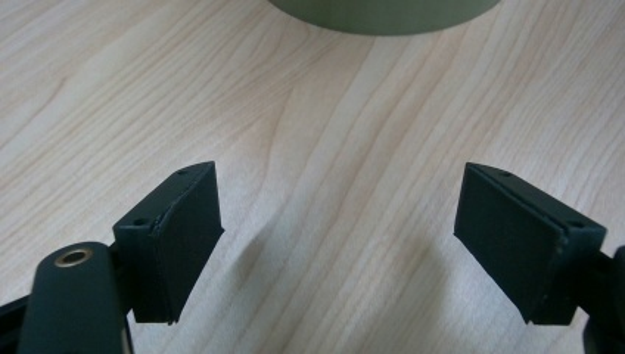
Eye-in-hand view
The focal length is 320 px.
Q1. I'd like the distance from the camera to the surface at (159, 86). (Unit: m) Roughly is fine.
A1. 0.15

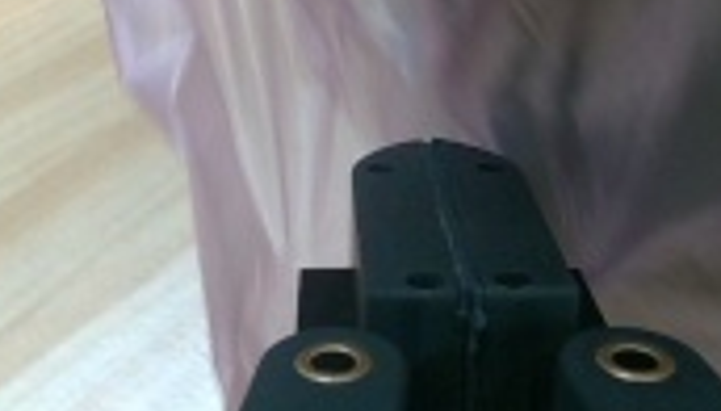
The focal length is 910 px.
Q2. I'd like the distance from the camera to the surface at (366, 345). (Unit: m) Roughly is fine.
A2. 0.08

